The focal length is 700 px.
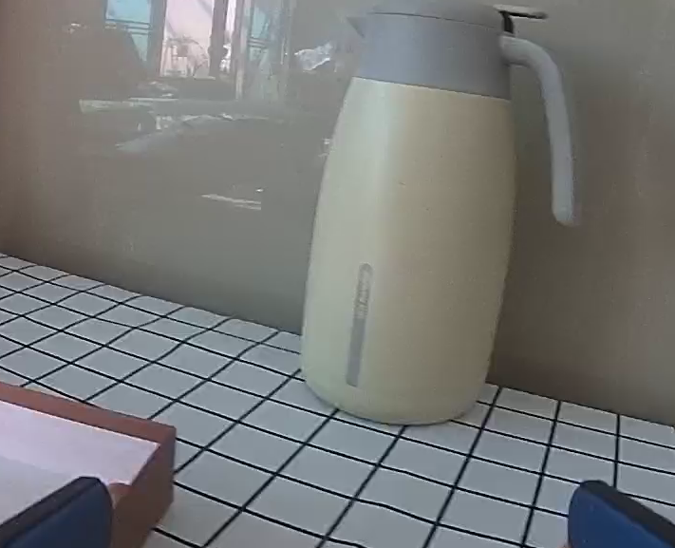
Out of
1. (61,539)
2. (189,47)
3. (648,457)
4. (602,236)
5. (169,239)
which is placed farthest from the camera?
(169,239)

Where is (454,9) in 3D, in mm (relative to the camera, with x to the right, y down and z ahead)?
(69, -159, 399)

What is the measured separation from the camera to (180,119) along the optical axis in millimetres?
636

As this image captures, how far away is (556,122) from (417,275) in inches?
4.99

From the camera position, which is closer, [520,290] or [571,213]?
[571,213]

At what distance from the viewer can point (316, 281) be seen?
1.532 feet

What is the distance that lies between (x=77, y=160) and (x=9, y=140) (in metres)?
0.11

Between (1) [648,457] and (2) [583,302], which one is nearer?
(1) [648,457]

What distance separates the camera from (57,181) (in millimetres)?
708

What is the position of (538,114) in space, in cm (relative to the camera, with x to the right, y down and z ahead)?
(14.4, -11.6, 48.6)

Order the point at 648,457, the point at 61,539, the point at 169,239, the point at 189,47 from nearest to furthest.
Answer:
the point at 61,539, the point at 648,457, the point at 189,47, the point at 169,239

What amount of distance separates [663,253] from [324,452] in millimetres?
294

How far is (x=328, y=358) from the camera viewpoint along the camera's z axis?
461 mm

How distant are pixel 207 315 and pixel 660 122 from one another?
1.327ft

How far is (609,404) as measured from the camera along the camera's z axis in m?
0.53

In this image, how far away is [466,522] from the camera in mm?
360

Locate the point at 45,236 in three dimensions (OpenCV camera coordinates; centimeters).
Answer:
(-31.9, -4.3, 72.9)

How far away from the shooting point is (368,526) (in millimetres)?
349

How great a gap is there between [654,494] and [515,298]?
0.20 m

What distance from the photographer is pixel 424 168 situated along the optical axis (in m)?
0.42

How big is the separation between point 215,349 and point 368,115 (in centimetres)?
22.4

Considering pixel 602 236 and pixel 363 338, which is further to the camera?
pixel 602 236

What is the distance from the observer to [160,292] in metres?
0.68
